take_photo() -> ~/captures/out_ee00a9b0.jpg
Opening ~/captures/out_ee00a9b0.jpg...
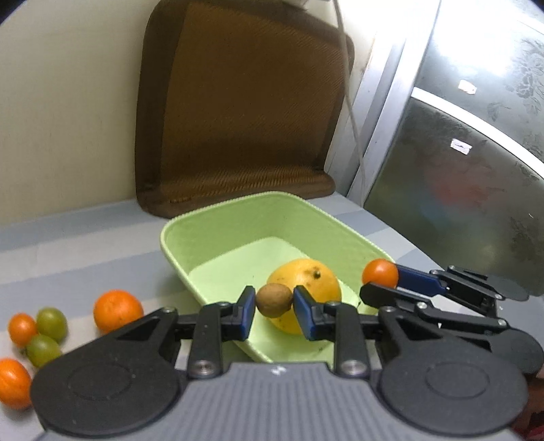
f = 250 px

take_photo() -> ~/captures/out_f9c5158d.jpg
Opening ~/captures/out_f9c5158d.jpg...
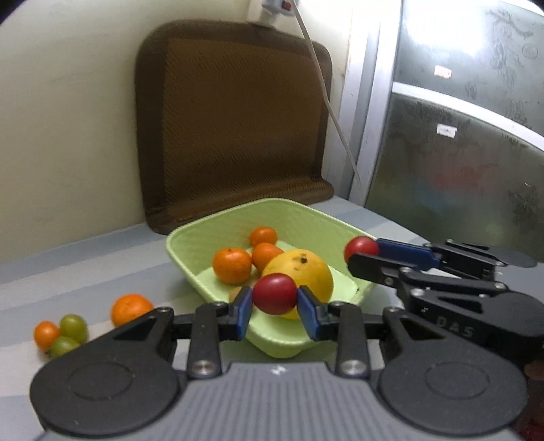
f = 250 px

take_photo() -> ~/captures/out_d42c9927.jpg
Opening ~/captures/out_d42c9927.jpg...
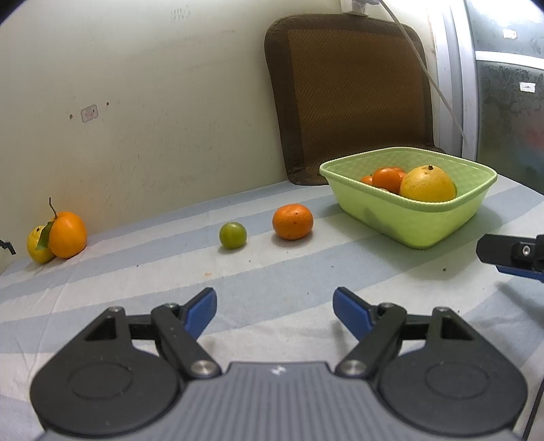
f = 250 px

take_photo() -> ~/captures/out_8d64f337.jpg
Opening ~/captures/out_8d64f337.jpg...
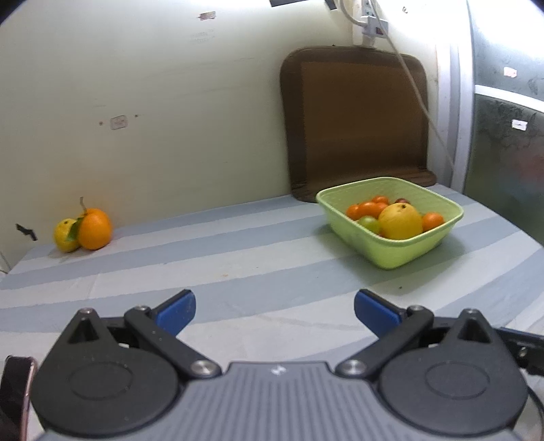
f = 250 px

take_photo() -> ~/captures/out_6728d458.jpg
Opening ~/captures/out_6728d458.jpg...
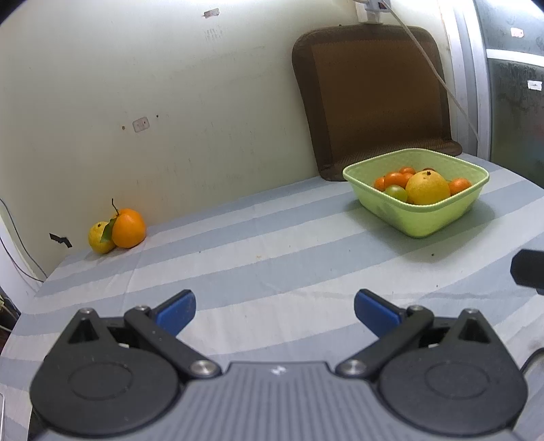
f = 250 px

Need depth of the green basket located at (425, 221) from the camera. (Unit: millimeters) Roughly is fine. 246 millimeters
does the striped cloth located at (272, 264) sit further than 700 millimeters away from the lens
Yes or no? no
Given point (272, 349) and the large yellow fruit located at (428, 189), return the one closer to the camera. point (272, 349)
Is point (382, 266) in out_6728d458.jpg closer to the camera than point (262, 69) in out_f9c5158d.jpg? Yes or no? yes
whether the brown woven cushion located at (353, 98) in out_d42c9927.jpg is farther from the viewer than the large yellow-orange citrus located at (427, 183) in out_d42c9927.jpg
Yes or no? yes
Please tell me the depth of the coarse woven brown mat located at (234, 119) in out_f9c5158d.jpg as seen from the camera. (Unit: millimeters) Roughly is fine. 370 millimeters
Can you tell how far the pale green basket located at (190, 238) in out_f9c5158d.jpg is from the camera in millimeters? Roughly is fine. 253 millimeters
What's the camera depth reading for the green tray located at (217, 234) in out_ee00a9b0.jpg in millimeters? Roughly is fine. 261 millimeters
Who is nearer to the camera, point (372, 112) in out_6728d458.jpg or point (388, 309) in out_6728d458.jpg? point (388, 309) in out_6728d458.jpg
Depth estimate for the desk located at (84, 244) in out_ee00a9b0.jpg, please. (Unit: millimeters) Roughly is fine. 242 millimeters
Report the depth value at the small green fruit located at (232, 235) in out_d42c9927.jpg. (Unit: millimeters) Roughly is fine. 256 millimeters
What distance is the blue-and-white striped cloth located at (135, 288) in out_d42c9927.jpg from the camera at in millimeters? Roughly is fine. 228 millimeters
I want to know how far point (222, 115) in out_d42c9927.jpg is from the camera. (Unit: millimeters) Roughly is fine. 392 millimeters
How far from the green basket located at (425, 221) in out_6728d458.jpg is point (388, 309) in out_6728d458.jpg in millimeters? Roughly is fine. 194 millimeters
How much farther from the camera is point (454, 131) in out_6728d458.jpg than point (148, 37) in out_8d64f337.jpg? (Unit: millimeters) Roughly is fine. 201 millimeters
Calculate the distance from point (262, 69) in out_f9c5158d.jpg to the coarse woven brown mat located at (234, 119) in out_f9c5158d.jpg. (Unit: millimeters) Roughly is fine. 96 millimeters
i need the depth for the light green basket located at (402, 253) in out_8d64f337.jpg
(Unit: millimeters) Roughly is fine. 264 millimeters
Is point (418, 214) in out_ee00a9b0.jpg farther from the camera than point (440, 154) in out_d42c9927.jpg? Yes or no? yes
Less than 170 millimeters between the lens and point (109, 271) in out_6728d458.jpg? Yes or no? no
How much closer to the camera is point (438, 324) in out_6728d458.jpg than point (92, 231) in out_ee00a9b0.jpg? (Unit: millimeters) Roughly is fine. 185 millimeters
